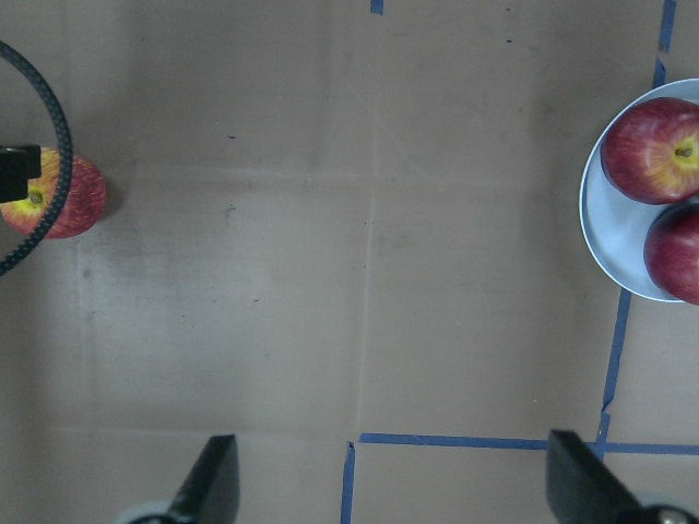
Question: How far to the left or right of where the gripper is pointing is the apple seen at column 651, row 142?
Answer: For the apple seen at column 651, row 142: 0.198 meters to the right.

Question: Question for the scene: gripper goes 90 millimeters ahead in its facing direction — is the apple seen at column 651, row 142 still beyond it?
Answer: Yes

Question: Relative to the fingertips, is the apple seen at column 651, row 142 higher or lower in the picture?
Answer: In the picture, the apple seen at column 651, row 142 appears higher than the fingertips.

